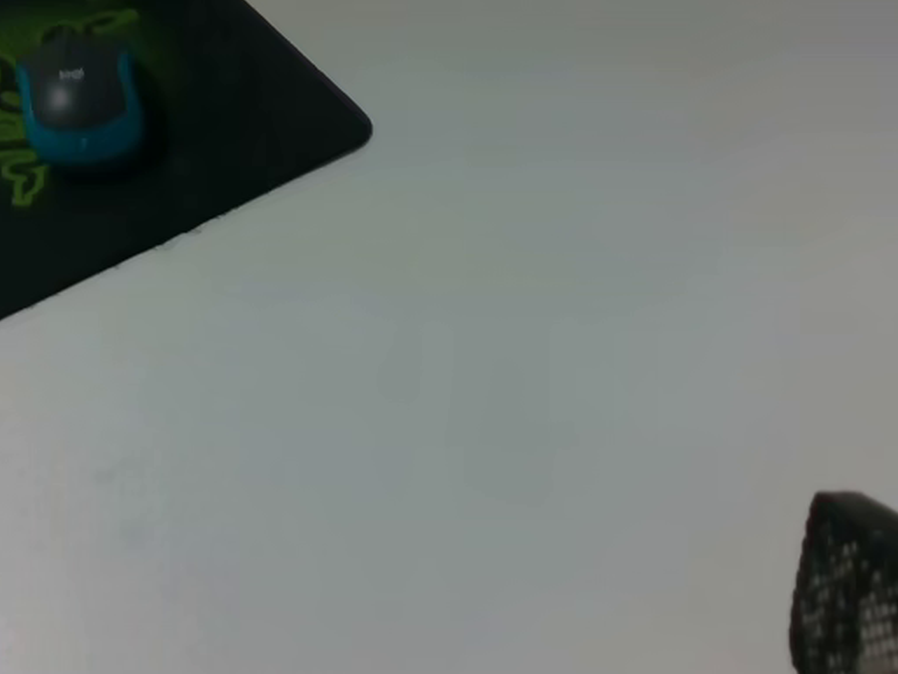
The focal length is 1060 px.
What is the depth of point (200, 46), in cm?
57.6
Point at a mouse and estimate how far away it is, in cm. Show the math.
Pixel: (81, 105)
Edge pixels: (69, 31), (92, 171)
Apparent size = sqrt((92 - 69)**2 + (171 - 31)**2) = 142 px
True size ~ 7.1 cm
Distance from the camera = focal length * true size / apparent size = 1060 * 7.1 / 142 = 53.0 cm
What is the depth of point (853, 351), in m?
0.446
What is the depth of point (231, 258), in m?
0.483
